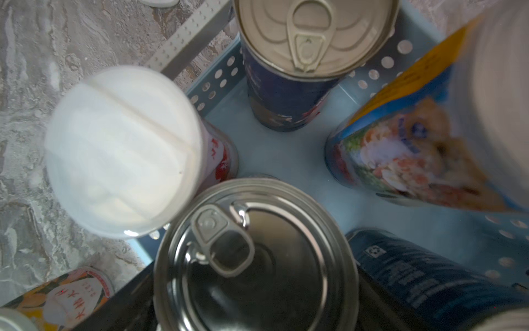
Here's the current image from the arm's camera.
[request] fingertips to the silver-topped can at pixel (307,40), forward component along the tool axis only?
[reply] 3.2 cm in the pointing direction.
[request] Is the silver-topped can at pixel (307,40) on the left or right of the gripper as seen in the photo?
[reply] That's right.
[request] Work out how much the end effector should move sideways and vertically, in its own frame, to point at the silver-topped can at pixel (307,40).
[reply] Shift 2.2 cm right and 9.7 cm up.
